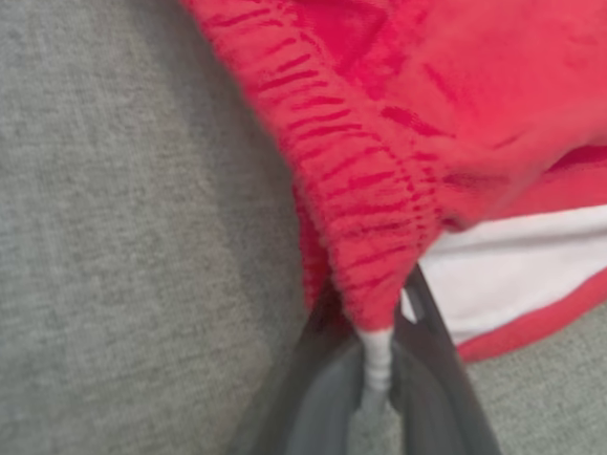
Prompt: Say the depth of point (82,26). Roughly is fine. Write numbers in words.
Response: One hundred two millimetres.

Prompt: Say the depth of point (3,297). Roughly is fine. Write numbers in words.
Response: Eighty millimetres.

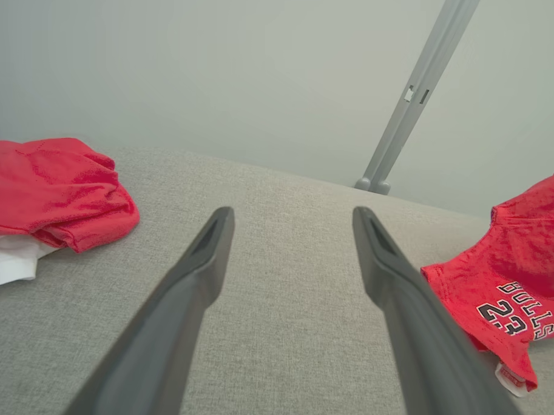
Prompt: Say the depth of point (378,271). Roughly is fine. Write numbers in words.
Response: Seventy-five millimetres.

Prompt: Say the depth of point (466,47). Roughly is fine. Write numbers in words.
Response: Six hundred twenty-three millimetres.

